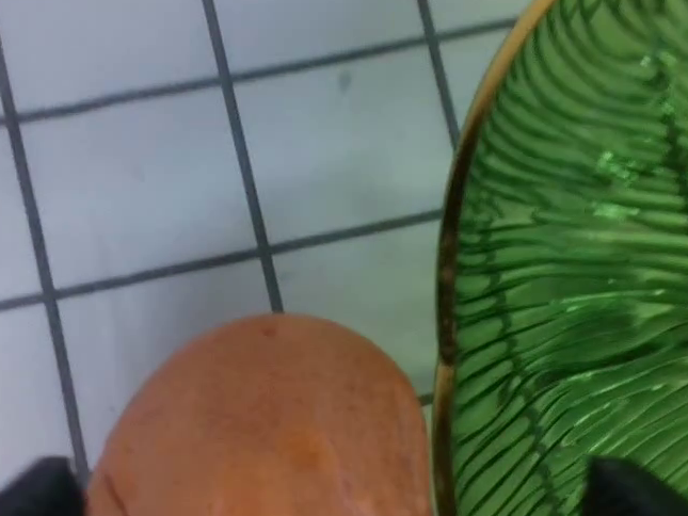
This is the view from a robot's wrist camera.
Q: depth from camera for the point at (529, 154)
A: about 20.6 centimeters
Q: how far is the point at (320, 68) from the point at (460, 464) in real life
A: about 9.2 centimeters
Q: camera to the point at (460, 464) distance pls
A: about 18.9 centimeters
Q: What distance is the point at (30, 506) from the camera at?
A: about 9.7 centimeters
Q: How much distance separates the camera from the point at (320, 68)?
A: about 21.8 centimeters
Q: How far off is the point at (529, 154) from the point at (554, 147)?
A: about 0.7 centimeters
